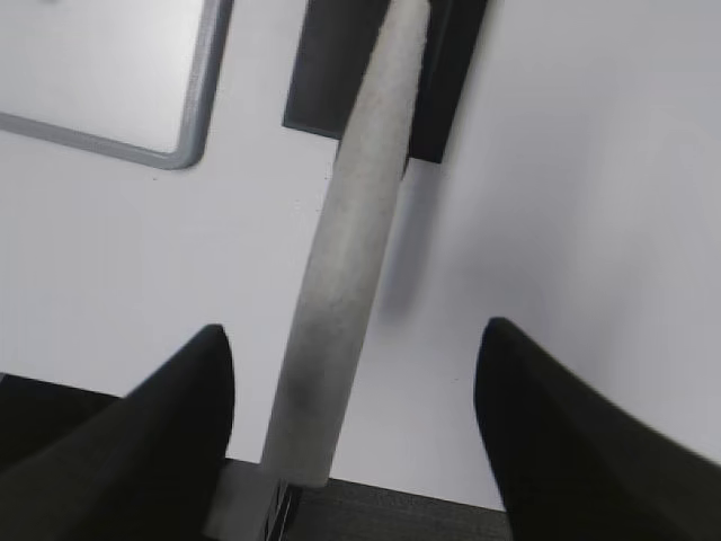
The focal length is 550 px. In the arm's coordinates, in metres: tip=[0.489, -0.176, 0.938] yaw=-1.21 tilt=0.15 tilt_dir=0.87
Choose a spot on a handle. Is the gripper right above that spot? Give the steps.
Handle: at (355, 220)
Going straight down, the gripper lands at: (359, 347)
Offset right in the picture ≈ -0.002 m
Offset up in the picture ≈ 0.029 m
Picture right, in the arm's axes = (cos(yaw), sin(yaw)) = (cos(-1.21), sin(-1.21)) = (0.353, -0.936)
Picture up, in the arm's axes = (-sin(yaw), cos(yaw)) = (0.936, 0.353)
Move = offset right × picture right + offset up × picture up = -0.002 × (0.353, -0.936) + 0.029 × (0.936, 0.353) = (0.026, 0.012) m
New position = tip + move = (0.489, -0.176) + (0.026, 0.012) = (0.515, -0.164) m
Length of the move = √(0.026² + 0.012²) = 0.029 m
Lined up (within 0.02 m)? 0.029 ≥ 0.02, so no
